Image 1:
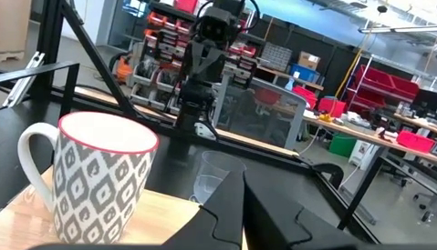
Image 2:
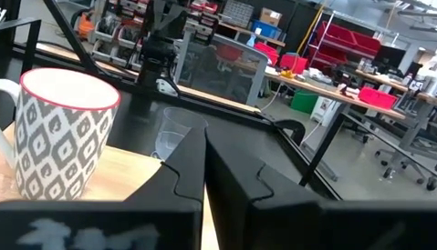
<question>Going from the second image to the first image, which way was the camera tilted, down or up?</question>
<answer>up</answer>
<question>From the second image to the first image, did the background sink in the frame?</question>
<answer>yes</answer>
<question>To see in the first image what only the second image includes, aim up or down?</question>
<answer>down</answer>
